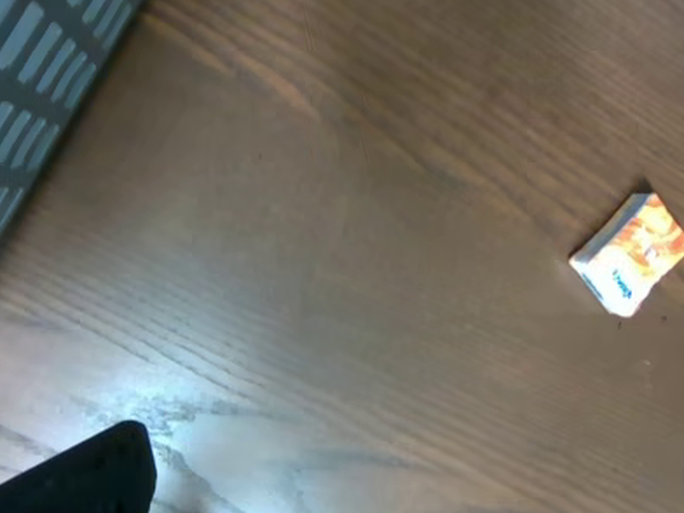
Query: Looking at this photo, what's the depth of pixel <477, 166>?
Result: 0.381 metres.
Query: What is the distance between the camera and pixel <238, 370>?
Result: 0.370 metres from the camera.
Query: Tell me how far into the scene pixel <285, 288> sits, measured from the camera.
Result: The depth is 0.371 metres.
